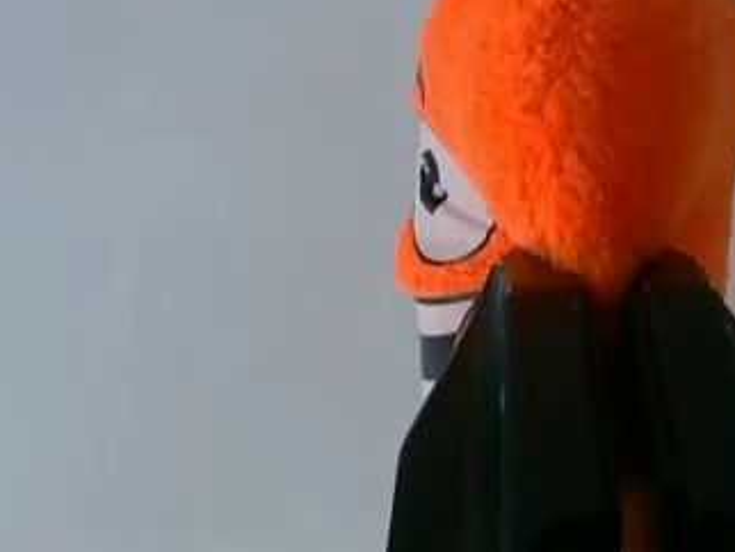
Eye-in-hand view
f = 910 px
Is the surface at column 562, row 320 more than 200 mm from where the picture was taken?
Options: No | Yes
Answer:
No
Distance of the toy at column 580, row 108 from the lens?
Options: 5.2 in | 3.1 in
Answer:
3.1 in
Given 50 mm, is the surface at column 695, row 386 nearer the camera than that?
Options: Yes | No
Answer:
No
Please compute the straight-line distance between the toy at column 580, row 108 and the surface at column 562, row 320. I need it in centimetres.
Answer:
2.0 cm
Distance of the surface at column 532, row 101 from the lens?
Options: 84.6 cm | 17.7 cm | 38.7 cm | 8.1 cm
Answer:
8.1 cm
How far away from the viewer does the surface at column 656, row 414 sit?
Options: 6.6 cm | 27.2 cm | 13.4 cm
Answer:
6.6 cm
